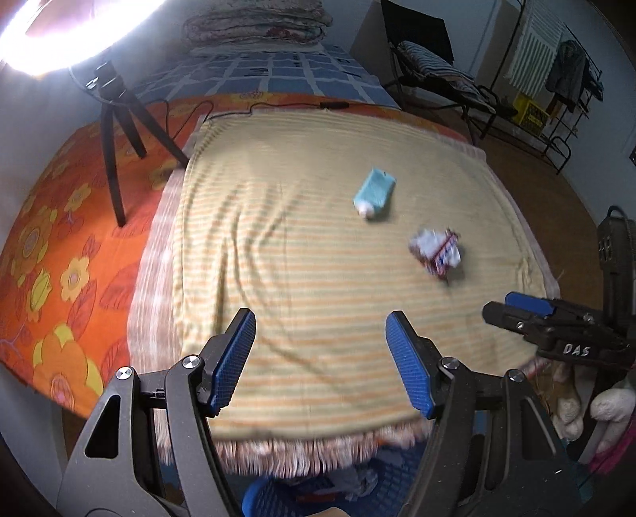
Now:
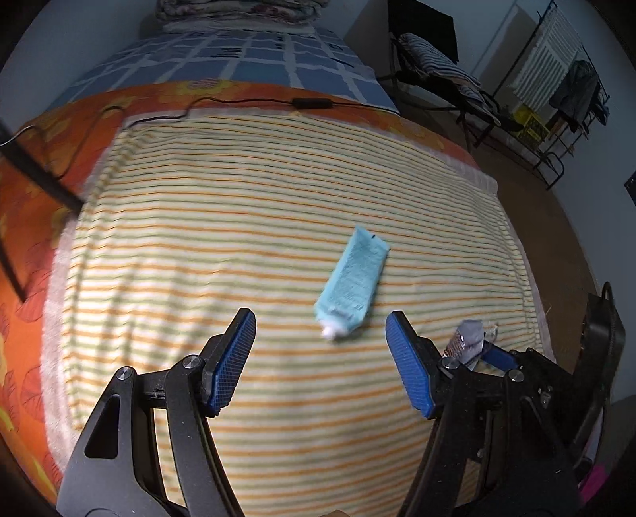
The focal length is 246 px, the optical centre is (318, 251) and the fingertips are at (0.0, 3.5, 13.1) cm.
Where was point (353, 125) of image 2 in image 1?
[365, 116]
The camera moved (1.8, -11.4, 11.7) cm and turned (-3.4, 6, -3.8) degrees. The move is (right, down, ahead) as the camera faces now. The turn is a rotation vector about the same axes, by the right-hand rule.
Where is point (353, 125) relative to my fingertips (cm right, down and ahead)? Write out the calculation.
Same point in image 1: (365, 116)
Lens distortion: too large to triangulate
Depth: about 29.8 cm
Right of the camera: about 4.6 cm
Down from the camera: about -16.9 cm
From the fingertips = (right, down, depth) - fingertips = (4.6, -16.9, 29.8) - (0.0, 3.5, 13.1) = (4.6, -20.4, 16.7) cm
Between the fingers? no
